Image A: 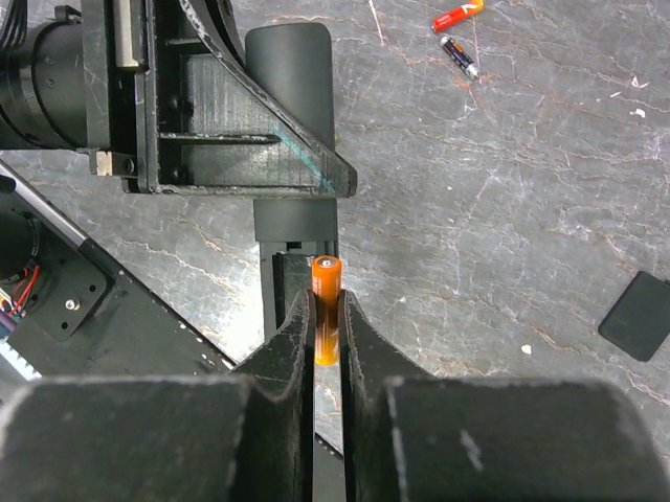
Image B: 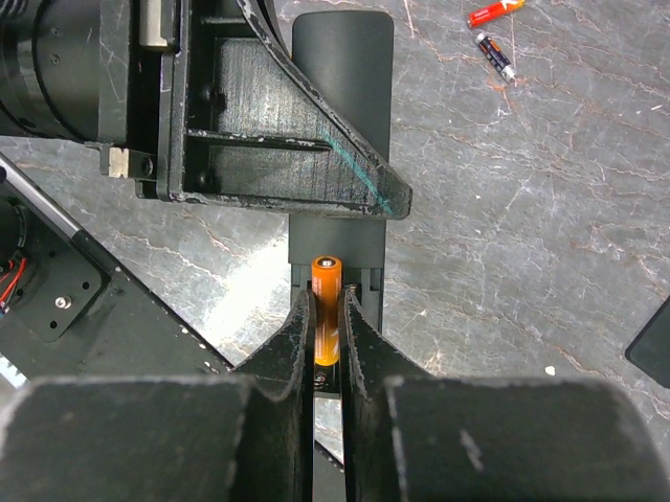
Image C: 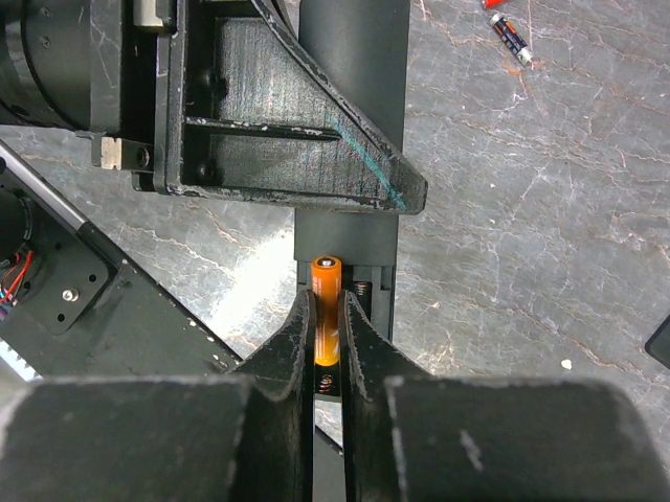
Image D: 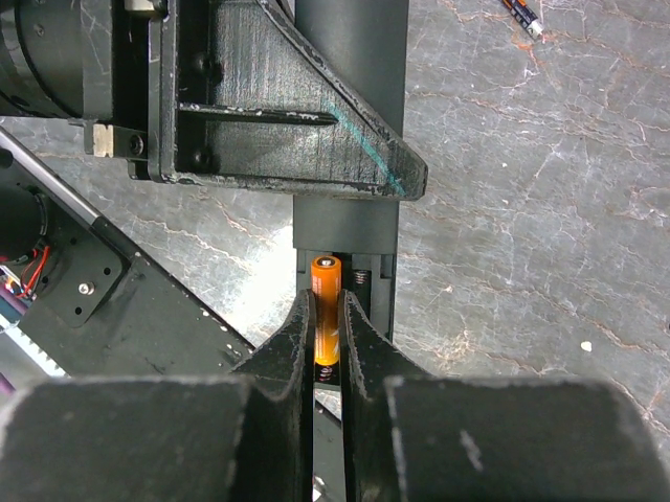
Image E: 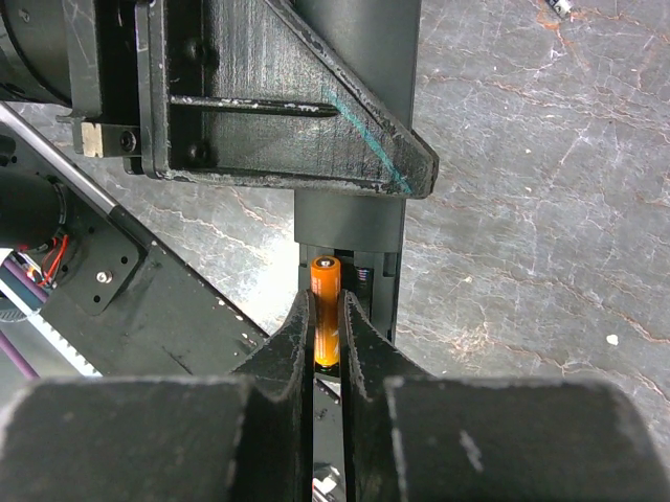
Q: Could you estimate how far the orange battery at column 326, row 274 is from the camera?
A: 13.8 cm
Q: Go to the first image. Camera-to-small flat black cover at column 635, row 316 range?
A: 29.3 cm
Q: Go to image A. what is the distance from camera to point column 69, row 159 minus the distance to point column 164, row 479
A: 35.2 cm
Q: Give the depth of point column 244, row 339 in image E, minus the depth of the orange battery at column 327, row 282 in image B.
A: 17.4 cm
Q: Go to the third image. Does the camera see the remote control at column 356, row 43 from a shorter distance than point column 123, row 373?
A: yes
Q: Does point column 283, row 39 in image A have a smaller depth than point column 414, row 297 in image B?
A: yes
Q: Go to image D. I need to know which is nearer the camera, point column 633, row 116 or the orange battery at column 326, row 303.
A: the orange battery at column 326, row 303
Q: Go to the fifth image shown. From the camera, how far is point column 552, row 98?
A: 27.6 cm
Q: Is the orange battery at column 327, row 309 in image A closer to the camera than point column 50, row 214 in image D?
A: yes
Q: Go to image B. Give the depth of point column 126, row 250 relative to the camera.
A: 33.2 cm
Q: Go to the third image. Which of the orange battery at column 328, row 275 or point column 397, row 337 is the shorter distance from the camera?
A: the orange battery at column 328, row 275
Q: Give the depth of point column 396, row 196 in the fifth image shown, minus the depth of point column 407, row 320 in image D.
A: -17.1 cm
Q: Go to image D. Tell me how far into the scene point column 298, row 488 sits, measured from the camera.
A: 7.7 cm
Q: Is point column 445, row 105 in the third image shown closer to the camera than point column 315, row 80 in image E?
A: no
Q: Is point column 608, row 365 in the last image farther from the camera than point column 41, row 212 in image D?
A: no
